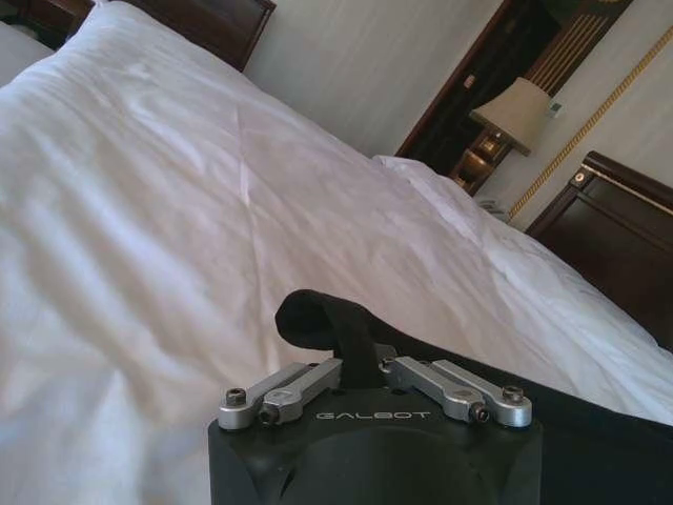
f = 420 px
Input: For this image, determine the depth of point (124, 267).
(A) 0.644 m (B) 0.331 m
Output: (B)
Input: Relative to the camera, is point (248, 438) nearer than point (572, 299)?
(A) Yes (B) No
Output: (A)
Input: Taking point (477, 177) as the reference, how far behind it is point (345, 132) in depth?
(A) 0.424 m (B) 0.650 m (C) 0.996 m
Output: (C)
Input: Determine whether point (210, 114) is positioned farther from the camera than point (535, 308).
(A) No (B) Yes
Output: (A)
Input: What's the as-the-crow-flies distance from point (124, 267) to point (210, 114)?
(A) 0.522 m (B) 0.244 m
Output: (A)
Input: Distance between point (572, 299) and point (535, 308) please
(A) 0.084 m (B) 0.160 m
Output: (B)
